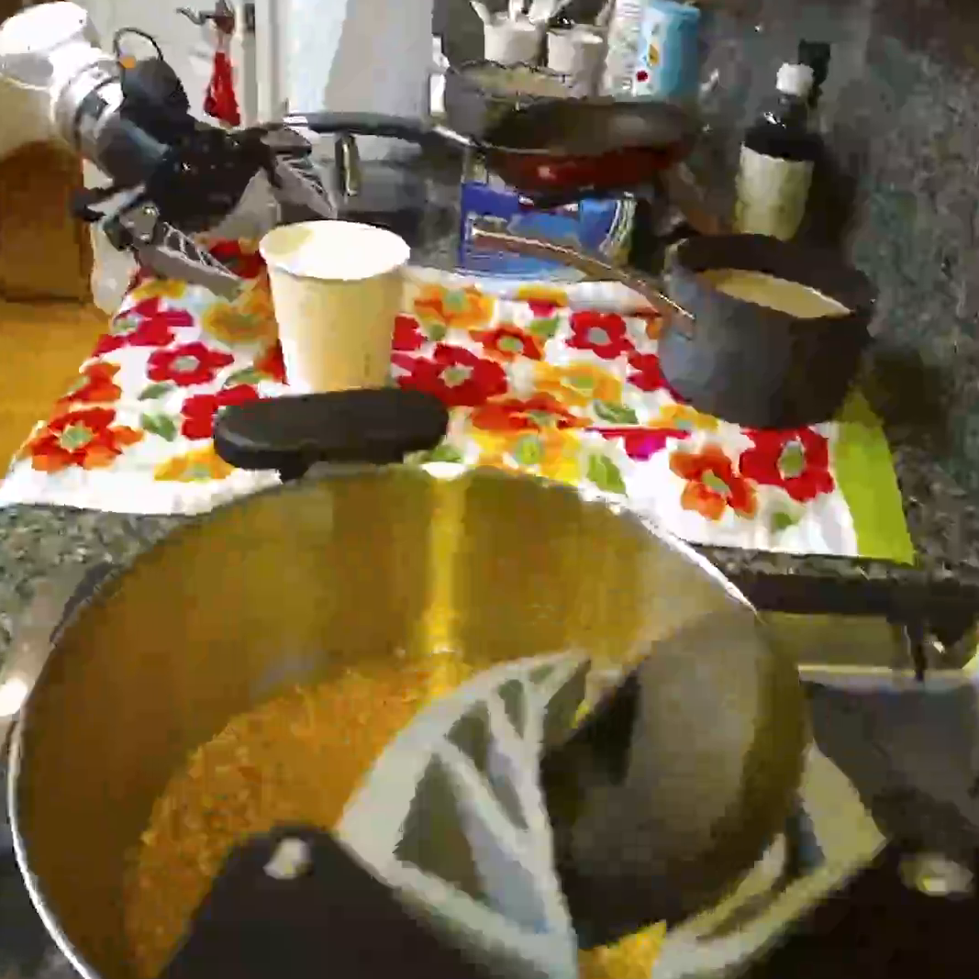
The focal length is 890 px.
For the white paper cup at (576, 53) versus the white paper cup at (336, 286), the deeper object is the white paper cup at (576, 53).
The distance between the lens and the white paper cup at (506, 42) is 132.5 centimeters.
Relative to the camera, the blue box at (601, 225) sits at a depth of 73.1 centimeters.
